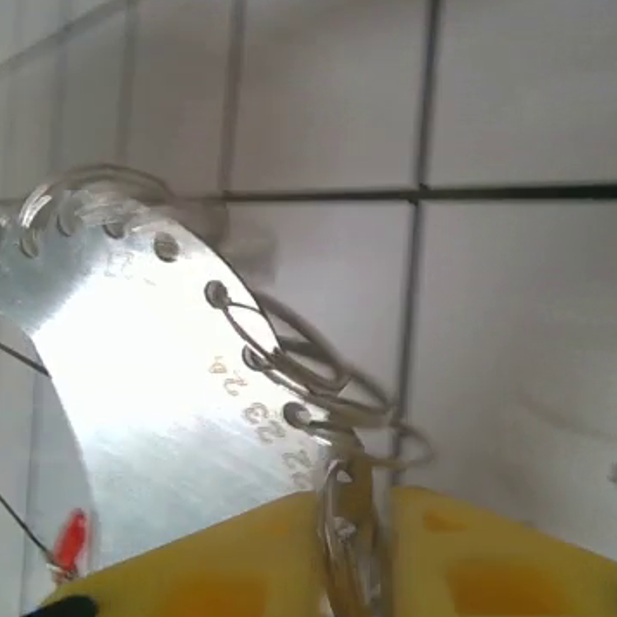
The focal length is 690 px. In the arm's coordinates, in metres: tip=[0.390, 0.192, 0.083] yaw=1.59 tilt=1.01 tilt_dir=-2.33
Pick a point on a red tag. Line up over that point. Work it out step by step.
Red tag: at (69, 547)
Going straight down, the gripper lands at: (613, 476)
Offset right in the picture ≈ -0.304 m
Offset up in the picture ≈ -0.060 m
Picture right, in the arm's axes = (cos(yaw), sin(yaw)) = (cos(1.59), sin(1.59)) = (-0.019, 1.000)
Picture up, in the arm's axes = (-sin(yaw), cos(yaw)) = (-1.000, -0.019)
Move = offset right × picture right + offset up × picture up = -0.304 × (-0.019, 1.000) + (-0.060) × (-1.000, -0.019) = (0.066, -0.303) m
Goal = tip + move = (0.390, 0.192) + (0.066, -0.303) = (0.456, -0.111) m
Distance to move = √(0.066² + (-0.303)²) = 0.310 m
Lined up already (within 0.02 m)? 0.310 ≥ 0.02, so no
